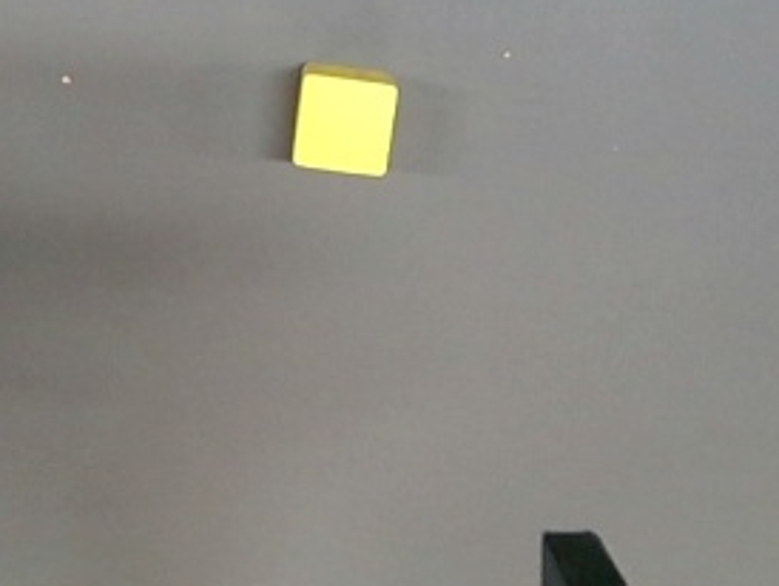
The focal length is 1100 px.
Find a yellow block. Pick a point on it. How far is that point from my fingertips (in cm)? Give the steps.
Where the fingertips would meet: at (219, 556), depth: about 16.4 cm
Yellow block: at (345, 106), depth: about 56.4 cm
Ahead = object depth - fingertip depth = 56.4 - 16.4 = 40.0 cm
Right of the fingertips: about 3.8 cm
Down from the fingertips: about -8.5 cm
Distance = sqrt(ahead^2 + right^2 + down^2) = sqrt(40.0^2 + 3.8^2 + (-8.5)^2) = 41.1 cm
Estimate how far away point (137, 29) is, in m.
0.607
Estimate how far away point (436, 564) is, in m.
0.677
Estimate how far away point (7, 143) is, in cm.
62.3
